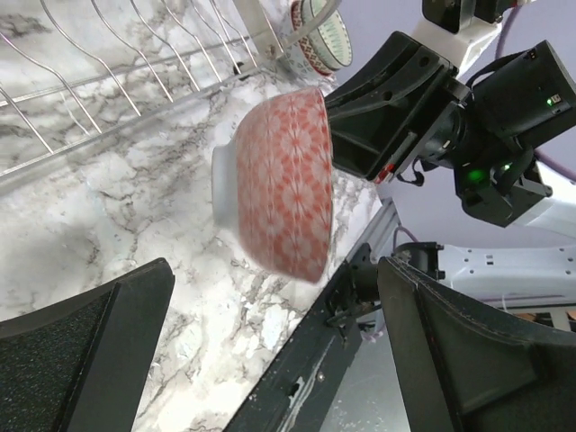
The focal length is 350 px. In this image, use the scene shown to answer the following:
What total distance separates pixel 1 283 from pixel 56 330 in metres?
0.197

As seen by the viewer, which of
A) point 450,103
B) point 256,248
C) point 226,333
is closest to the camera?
point 256,248

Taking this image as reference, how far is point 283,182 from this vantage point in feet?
0.533

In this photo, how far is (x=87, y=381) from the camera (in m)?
0.087

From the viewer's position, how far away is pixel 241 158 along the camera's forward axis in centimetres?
17.6

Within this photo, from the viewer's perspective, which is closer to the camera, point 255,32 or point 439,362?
point 439,362

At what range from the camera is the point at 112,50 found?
1.040ft

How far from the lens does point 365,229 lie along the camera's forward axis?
69.8cm

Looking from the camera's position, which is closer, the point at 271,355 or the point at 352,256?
the point at 271,355

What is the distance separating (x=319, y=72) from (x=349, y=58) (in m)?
0.063

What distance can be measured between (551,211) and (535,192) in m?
0.042

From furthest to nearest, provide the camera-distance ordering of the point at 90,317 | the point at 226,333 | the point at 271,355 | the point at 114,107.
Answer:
the point at 271,355, the point at 226,333, the point at 114,107, the point at 90,317

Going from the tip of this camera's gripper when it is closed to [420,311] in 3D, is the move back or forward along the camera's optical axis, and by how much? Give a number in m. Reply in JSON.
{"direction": "back", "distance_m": 0.046}

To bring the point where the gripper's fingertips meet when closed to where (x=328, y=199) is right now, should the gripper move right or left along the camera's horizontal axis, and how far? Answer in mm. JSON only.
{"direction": "right", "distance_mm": 24}

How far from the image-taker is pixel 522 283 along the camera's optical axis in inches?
18.07

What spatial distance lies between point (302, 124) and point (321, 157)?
0.77 inches

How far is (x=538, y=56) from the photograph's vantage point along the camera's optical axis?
26.0 centimetres

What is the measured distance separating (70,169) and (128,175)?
0.047 m

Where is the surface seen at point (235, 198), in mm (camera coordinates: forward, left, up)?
(178, 28, 11)

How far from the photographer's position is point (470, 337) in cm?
7.5

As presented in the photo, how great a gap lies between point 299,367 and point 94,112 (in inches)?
14.13

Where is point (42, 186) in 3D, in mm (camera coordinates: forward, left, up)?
(250, 178, 24)

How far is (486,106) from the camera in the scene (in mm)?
289

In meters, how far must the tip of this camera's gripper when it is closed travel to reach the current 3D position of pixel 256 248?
0.033

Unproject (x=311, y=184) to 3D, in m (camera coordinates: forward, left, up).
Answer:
(0.160, -0.009, 0.016)

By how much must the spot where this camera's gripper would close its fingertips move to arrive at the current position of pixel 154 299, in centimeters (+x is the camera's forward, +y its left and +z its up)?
(-2.0, 4.3, -1.0)

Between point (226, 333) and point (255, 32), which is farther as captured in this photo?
point (255, 32)
